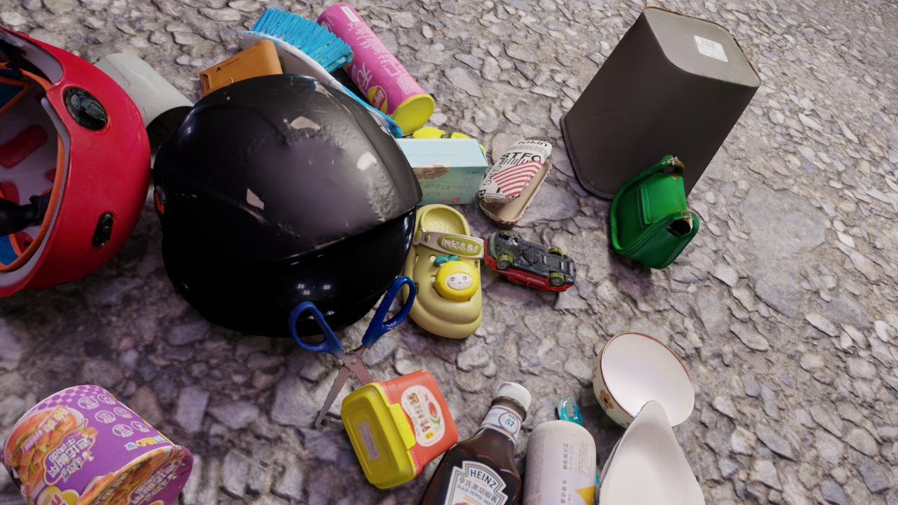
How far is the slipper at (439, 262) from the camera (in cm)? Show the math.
Opposite edges: (444, 204), (442, 337)
Actual size parallel to the image plane: about 15.1 cm
Size in the image = sqrt((444 - 442)^2 + (337 - 204)^2) = 133 px
Focal length: about 640 px
Depth = focal length * actual size / size in the image = 640 * 15.1 / 133 = 72.7 cm
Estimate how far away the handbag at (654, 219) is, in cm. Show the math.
Opposite edges: (664, 156), (664, 268)
Actual size parallel to the image plane: about 15.2 cm
Size in the image = 268 - 156 = 112 px
Depth = focal length * actual size / size in the image = 640 * 15.2 / 112 = 86.9 cm
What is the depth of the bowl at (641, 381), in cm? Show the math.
Opposite edges: (592, 384), (692, 384)
Actual size parallel to the image plane: about 11.1 cm
Size in the image = 692 - 592 = 100 px
Depth = focal length * actual size / size in the image = 640 * 11.1 / 100 = 71.0 cm
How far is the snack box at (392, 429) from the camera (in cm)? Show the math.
Opposite edges: (369, 382), (411, 480)
Actual size parallel to the image plane: about 9.9 cm
Size in the image = sqrt((411 - 369)^2 + (480 - 382)^2) = 107 px
Depth = focal length * actual size / size in the image = 640 * 9.9 / 107 = 59.2 cm
